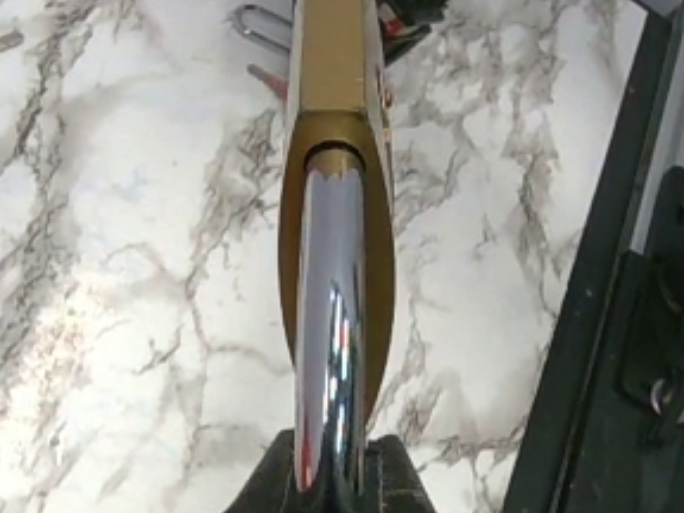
**Looking at this photo, what's the depth of the spot at [307, 148]?
1. 6.1 cm
2. 12.2 cm**
2.

**How far away does the spot at [248, 70] sit from the point where this was shot?
1. 117.1 cm
2. 55.4 cm
3. 247.2 cm**
2.

**Distance to the spot at [248, 27] exceeds distance to the spot at [72, 464] by how much?
1. 16.0 cm
2. 9.0 cm
3. 28.3 cm
4. 50.1 cm**
1.

**How far is the spot at [93, 459] from me, looking through this camera?
1. 41.2 cm
2. 19.0 cm**
1.

**Any idea how far the spot at [248, 70] is from the spot at [526, 347]?
1. 10.9 cm
2. 22.8 cm**
2.

**Along the viewing direction, how far away is the spot at [618, 400]?
1. 173.2 cm
2. 54.0 cm
3. 79.7 cm
4. 117.5 cm**
2.

**How far away from the viewer does the spot at [526, 347] sit?
1. 12.4 cm
2. 53.5 cm
3. 25.8 cm**
2.

